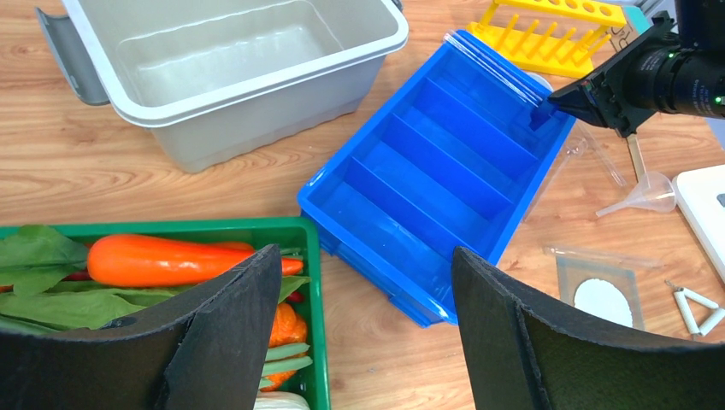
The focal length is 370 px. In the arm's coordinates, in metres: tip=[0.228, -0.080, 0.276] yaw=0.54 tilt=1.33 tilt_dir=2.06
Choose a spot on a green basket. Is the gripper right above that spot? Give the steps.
Green basket: pixel (309, 282)
Going straight down, the gripper lands at: (320, 321)
Error right in the image ≈ -0.013 m
Error up in the image ≈ 0.035 m
Image right, in the arm's axes = (cos(yaw), sin(yaw)) = (cos(0.54), sin(0.54)) = (0.858, 0.514)
Image up, in the arm's axes = (-sin(yaw), cos(yaw)) = (-0.514, 0.858)
Move = error right * image right + error up * image up = -0.013 * (0.858, 0.514) + 0.035 * (-0.514, 0.858) = (-0.029, 0.023) m
Target = tip + move = (0.228, -0.080) + (-0.029, 0.023) = (0.199, -0.057) m
Length of the move = sqrt((-0.029)^2 + 0.023^2) = 0.037 m
Lined up (within 0.02 m)? 0.037 >= 0.02, so no
